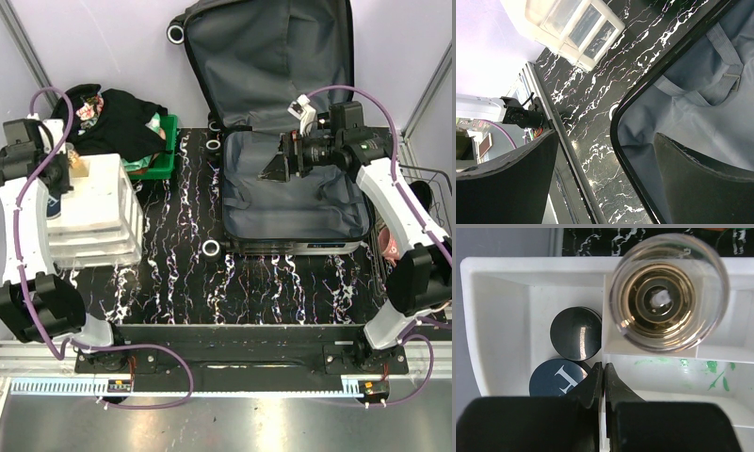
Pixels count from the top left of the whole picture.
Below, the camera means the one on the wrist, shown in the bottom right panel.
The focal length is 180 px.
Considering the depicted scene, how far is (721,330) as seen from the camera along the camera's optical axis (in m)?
0.175

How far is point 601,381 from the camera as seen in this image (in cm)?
10.7

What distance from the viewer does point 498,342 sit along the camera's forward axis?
0.176 meters

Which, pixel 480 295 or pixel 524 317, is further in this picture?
pixel 524 317

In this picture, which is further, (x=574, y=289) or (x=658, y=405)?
(x=574, y=289)

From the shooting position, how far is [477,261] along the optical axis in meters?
0.143

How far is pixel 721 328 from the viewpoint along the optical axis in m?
0.175

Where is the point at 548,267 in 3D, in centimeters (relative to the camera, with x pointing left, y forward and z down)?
(4.3, 13.5, -5.6)

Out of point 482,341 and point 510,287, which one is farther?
point 510,287

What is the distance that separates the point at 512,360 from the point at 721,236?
0.401 metres

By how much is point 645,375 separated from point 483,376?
161mm

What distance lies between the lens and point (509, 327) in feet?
0.614

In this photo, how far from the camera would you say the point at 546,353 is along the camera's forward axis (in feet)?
0.672

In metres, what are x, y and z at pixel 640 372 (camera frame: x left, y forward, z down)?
(-0.039, 0.203, 0.034)

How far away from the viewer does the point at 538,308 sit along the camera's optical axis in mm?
199

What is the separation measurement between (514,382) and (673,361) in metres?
0.176

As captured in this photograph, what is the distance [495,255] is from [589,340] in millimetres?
212

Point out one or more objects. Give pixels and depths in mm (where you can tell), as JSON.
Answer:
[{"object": "white tray", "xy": [503, 321], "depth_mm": 179}, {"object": "clear glass bottle", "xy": [668, 291]}]
